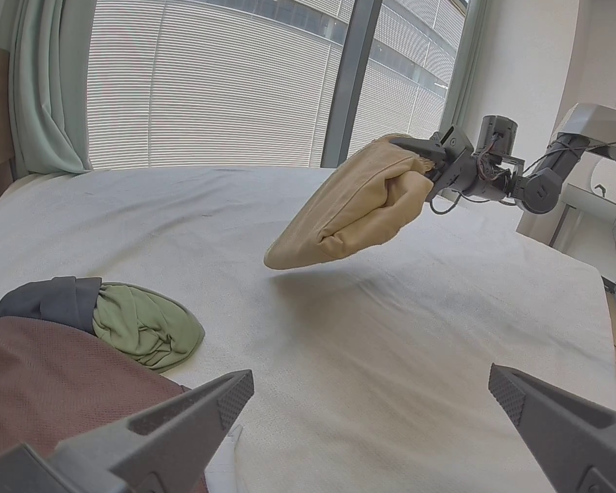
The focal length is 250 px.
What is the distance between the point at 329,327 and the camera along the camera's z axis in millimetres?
333

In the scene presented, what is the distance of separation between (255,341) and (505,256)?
731 mm

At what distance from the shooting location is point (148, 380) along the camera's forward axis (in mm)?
212

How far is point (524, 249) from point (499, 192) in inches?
25.04

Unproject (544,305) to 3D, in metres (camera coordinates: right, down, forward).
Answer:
(0.519, 0.138, 0.399)

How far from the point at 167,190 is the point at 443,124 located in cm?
192.3

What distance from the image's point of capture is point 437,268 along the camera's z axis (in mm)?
508

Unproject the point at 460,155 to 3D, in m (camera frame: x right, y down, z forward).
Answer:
(0.193, -0.121, 0.278)

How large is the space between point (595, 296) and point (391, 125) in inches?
62.34

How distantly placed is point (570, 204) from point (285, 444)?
2.608 meters

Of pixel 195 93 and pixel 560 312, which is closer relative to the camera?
pixel 560 312

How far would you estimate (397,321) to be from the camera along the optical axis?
0.353 meters

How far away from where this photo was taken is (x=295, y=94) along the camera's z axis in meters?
1.293

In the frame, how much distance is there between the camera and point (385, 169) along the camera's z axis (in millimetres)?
241

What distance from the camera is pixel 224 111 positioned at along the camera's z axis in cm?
114.6

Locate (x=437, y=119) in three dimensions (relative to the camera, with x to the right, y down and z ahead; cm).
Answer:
(103.3, -107.3, 177.7)

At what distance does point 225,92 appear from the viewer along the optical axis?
1103 millimetres

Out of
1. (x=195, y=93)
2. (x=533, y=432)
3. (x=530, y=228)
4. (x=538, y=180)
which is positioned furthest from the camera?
(x=530, y=228)

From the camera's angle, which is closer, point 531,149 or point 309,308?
point 309,308

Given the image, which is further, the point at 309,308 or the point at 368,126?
the point at 368,126

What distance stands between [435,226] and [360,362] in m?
0.637

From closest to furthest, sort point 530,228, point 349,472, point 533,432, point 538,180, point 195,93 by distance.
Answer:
point 533,432 → point 349,472 → point 538,180 → point 195,93 → point 530,228

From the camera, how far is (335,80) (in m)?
1.369
